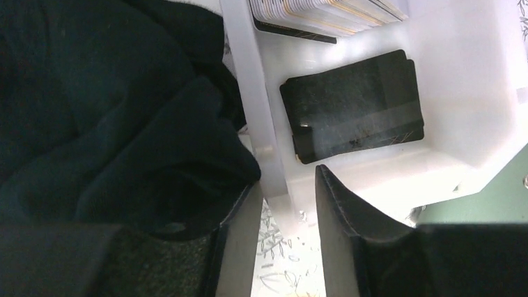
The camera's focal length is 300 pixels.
Q1. Suppose the black cloth at column 122, row 150 and a cup placed at the exact middle of the image trade positions. Which way does the black cloth at column 122, row 150 travel, right or left?
A1. Right.

Q2. Should a person facing the camera turn right to look at the black card at column 351, row 104?
A2. No.

Q3. Which edge of the photo, right or left, is the black card at column 351, row 104 nearer to?
A3. Right.

